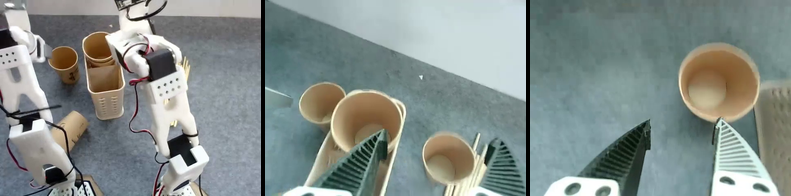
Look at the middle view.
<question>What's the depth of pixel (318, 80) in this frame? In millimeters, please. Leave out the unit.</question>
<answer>405</answer>
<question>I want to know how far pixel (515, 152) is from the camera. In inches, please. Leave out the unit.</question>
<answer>14.3</answer>
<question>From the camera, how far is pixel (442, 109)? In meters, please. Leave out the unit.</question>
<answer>0.398</answer>
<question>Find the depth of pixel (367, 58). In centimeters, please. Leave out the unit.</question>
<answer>44.6</answer>
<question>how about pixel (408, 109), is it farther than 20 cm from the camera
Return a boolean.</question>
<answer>True</answer>
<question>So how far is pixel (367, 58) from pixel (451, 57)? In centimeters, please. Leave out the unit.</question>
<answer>19.7</answer>
